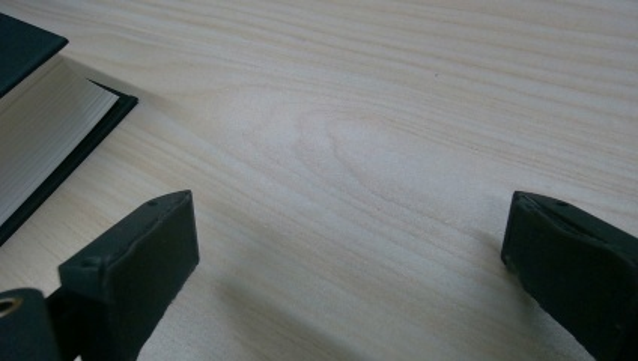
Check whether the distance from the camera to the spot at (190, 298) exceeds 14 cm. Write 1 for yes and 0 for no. 0
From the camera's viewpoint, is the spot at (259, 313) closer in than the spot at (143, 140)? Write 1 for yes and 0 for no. 1
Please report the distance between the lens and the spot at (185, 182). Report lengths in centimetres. 12.6 cm
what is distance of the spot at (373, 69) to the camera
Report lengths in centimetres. 14.1 cm
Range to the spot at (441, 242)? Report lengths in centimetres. 10.2 cm
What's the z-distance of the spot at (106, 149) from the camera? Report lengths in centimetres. 14.0 cm
